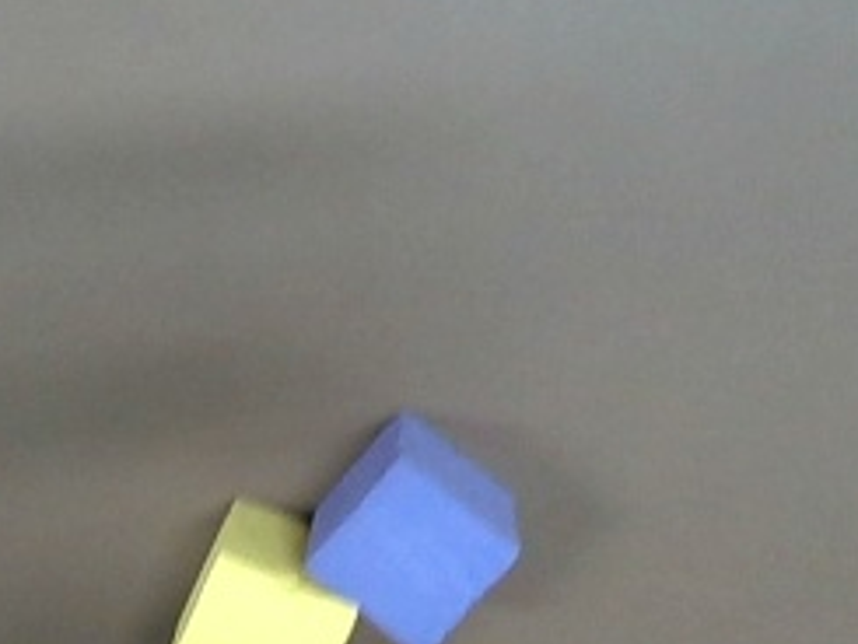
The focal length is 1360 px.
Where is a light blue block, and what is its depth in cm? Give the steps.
Position in the image: (418, 540)
Edge pixels: (358, 601), (474, 466)
Apparent size = √((474 - 358)² + (601 - 466)²) = 178 px
Actual size ≈ 7.0 cm
Depth = focal length · actual size / apparent size = 1360 · 7.0 / 178 = 53.5 cm
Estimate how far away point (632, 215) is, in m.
0.536
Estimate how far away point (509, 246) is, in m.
0.541
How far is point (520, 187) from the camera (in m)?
0.536
